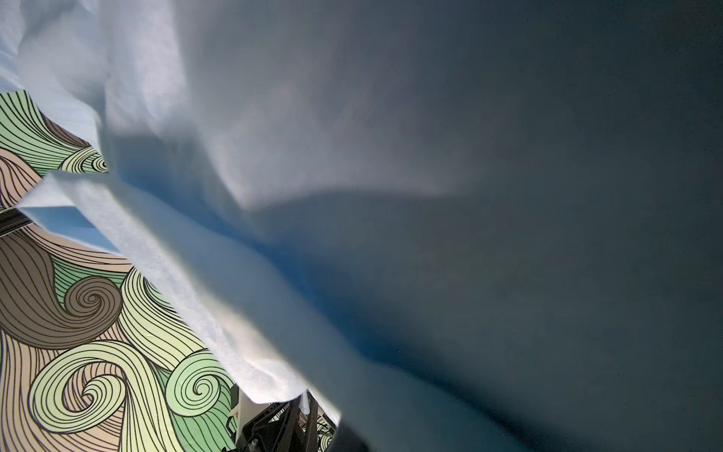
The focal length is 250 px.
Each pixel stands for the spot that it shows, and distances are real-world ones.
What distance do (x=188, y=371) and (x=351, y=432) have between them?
32.90 inches

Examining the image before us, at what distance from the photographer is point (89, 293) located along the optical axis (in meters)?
0.620

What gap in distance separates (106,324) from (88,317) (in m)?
0.038

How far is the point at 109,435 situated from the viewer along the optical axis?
58.7 cm

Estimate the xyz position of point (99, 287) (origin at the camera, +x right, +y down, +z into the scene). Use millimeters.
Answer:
(-674, 152, 631)

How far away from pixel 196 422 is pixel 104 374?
0.240m

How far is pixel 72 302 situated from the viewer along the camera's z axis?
0.603 metres

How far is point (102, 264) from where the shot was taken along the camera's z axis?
0.642 metres

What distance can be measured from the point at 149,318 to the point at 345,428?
83.8cm

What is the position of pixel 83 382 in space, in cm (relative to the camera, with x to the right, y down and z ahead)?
(-66.3, 34.5, 58.4)

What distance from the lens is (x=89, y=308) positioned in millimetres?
614

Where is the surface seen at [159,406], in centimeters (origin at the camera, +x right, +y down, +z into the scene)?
(-53.3, 43.5, 63.9)

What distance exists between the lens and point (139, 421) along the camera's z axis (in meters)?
0.616

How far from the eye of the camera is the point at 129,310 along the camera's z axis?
64.7 cm

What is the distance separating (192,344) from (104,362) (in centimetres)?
17.3

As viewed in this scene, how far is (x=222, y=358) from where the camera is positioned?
0.095m

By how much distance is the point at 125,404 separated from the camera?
610 mm
